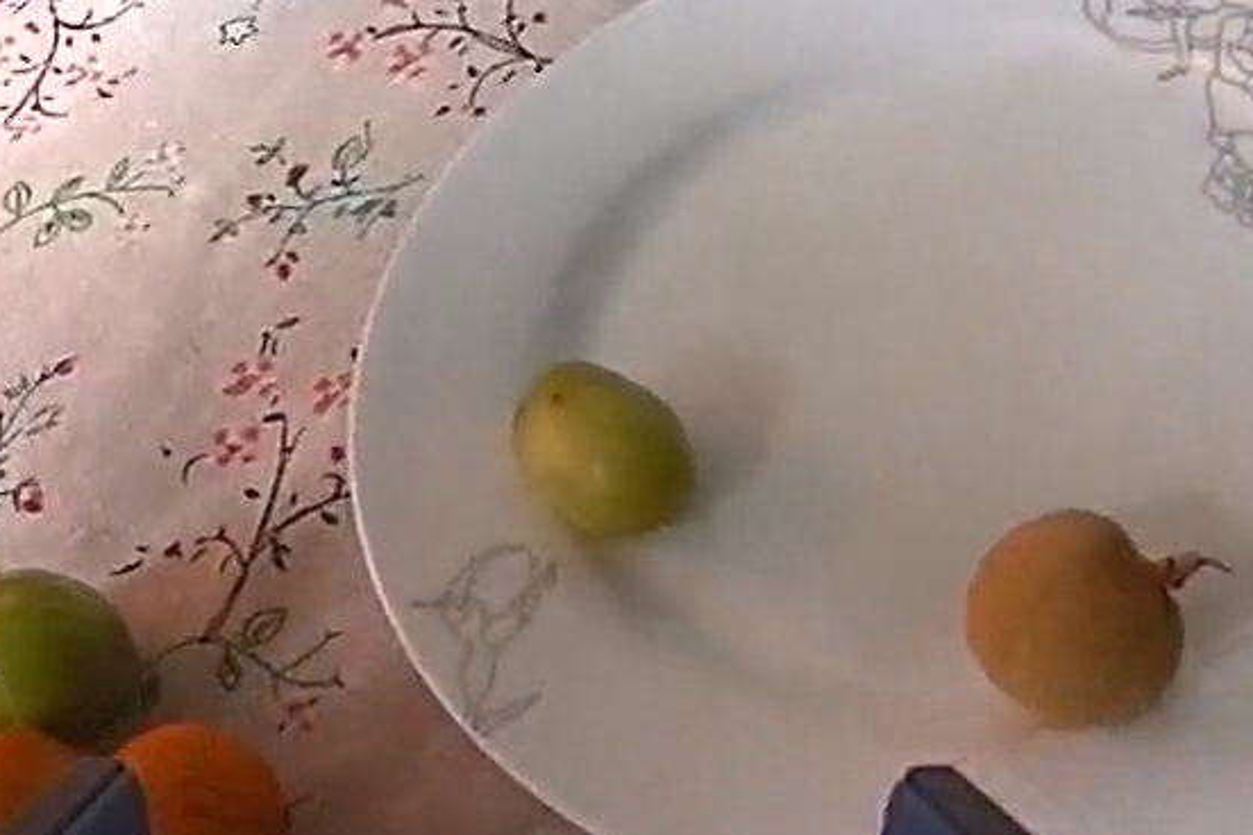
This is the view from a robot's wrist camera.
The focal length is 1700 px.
Would moving the small green fruit @ (x=602, y=445) leftward in the camera view bring it horizontally closer to the brown fruit @ (x=1072, y=616)?
A: no
B: yes
-> A
If tape were laid horizontally from the left edge of the picture, which would it reach using less tape, the small green fruit @ (x=602, y=445) or the brown fruit @ (x=1072, y=616)?
A: the brown fruit
B: the small green fruit
-> B
